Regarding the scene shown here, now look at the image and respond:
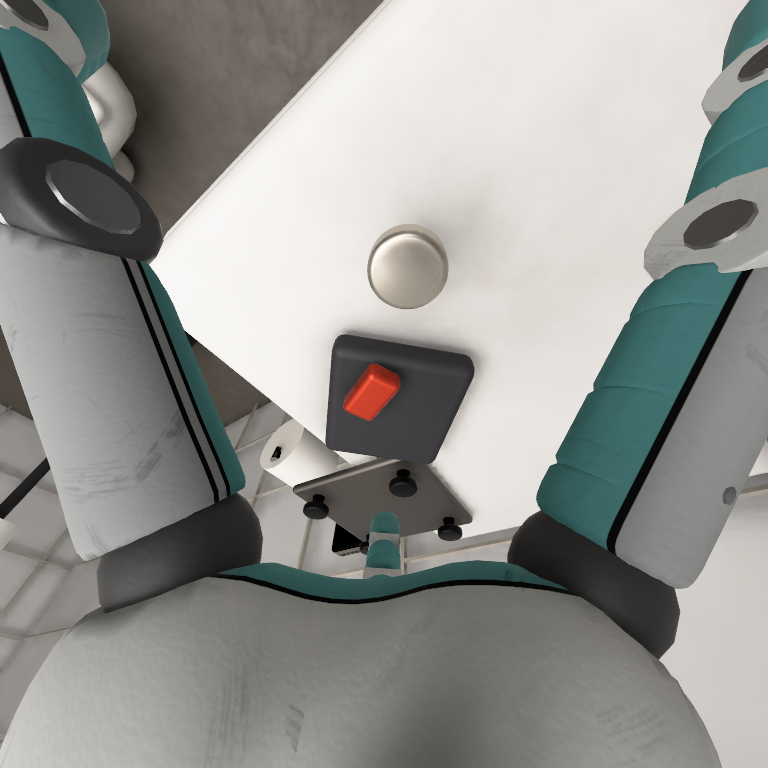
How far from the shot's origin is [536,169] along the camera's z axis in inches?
8.30

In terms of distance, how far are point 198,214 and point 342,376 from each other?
165 millimetres

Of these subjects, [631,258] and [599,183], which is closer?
[599,183]

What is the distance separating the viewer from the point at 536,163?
0.209 metres

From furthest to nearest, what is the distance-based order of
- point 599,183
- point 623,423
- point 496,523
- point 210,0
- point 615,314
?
point 210,0 → point 496,523 → point 615,314 → point 599,183 → point 623,423

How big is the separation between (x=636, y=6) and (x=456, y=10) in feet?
0.290

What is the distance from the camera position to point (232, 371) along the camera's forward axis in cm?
155.5

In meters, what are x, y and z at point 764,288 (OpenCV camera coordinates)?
(0.044, -0.011, 0.038)

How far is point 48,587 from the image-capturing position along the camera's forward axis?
1.693 m

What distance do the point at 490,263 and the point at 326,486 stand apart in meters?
0.350

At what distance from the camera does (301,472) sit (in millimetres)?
592

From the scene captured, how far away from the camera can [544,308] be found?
275 mm

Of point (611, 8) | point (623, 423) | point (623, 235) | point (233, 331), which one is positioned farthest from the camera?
point (233, 331)

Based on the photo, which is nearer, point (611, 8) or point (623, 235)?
point (611, 8)

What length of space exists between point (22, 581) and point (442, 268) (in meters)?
2.544

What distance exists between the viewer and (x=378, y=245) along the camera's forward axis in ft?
0.601

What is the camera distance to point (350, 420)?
33.7 centimetres

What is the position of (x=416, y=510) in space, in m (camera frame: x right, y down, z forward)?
(0.048, 0.187, 0.488)

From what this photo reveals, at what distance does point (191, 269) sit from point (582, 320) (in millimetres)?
328

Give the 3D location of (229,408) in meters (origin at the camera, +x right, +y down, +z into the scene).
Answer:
(-0.811, 0.129, 1.731)

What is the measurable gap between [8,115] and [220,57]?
1.183 m

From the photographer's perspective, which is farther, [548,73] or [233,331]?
[233,331]

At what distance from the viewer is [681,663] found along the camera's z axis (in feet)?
1.280
